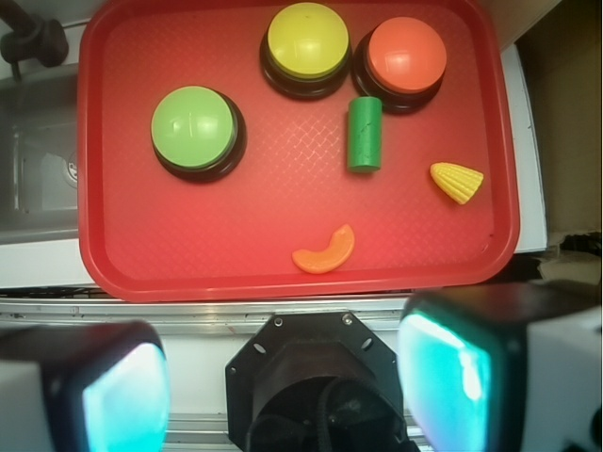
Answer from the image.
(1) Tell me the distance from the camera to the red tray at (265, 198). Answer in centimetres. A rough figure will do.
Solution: 29 cm.
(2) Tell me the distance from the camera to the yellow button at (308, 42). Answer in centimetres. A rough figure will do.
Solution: 26 cm.
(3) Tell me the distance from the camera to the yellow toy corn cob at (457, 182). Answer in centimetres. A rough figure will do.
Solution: 27 cm.
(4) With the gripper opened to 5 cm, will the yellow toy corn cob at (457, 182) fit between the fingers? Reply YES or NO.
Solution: YES.
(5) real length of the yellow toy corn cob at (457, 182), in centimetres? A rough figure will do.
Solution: 5 cm.
